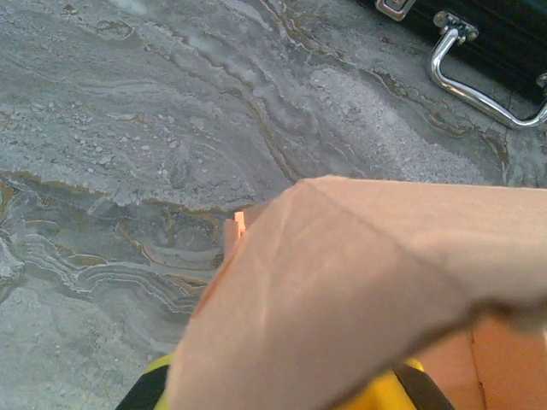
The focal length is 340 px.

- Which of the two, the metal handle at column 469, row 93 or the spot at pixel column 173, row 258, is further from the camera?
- The metal handle at column 469, row 93.
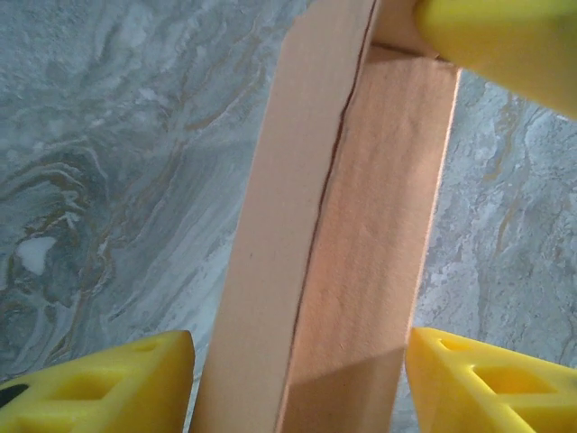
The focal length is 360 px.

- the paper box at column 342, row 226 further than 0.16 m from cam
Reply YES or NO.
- NO.
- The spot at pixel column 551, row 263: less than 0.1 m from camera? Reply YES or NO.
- NO.
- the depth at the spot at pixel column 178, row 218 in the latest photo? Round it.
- Approx. 0.19 m.
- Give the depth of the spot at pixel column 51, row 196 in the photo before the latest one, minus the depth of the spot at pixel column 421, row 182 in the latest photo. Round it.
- 0.09 m.
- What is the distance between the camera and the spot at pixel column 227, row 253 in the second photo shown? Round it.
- Approx. 0.19 m.
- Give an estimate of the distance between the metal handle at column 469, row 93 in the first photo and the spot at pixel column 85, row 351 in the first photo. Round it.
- Approx. 0.30 m.
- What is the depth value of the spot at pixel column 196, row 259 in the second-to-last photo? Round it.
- Approx. 0.18 m.
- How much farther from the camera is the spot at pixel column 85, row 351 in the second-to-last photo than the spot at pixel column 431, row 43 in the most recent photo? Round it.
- 0.08 m.
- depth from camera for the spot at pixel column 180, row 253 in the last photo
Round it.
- Approx. 0.19 m.
